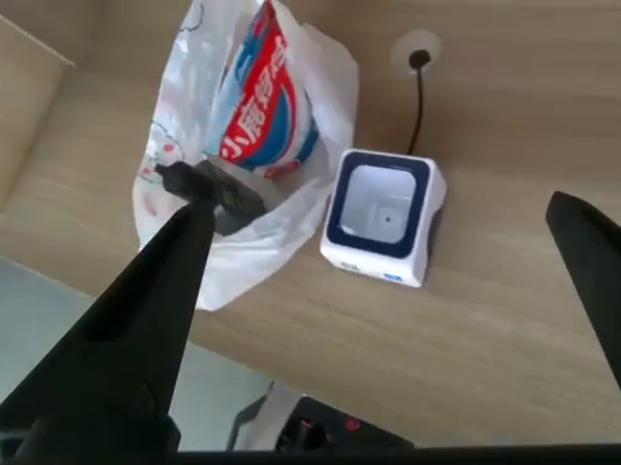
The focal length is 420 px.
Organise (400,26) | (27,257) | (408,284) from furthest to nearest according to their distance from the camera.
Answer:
(27,257), (400,26), (408,284)

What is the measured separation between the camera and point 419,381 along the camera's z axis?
39.0 cm

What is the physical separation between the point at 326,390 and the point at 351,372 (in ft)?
0.10

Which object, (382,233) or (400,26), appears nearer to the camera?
(382,233)

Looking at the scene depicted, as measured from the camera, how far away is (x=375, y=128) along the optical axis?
484mm

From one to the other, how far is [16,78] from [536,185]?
0.76 m

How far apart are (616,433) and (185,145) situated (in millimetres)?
514

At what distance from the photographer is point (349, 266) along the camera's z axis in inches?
16.59

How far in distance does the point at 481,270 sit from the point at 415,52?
0.27 meters

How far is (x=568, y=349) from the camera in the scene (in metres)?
0.35

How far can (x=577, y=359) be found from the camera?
344mm

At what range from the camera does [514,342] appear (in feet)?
1.20

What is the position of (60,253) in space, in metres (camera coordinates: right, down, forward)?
(-0.351, 0.030, 0.624)

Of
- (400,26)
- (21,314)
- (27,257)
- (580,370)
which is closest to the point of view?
(580,370)

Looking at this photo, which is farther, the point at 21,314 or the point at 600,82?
the point at 21,314

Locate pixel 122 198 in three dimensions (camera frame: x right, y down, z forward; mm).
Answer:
(-258, -48, 607)

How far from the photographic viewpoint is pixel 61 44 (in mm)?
702

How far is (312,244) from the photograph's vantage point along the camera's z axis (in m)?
0.47

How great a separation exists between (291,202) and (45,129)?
0.53 metres

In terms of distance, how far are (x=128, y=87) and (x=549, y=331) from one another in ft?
2.17

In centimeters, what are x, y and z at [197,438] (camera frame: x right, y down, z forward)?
(-33.3, 61.4, 128.5)

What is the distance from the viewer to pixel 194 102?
19.38 inches

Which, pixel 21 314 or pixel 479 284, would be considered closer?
pixel 479 284
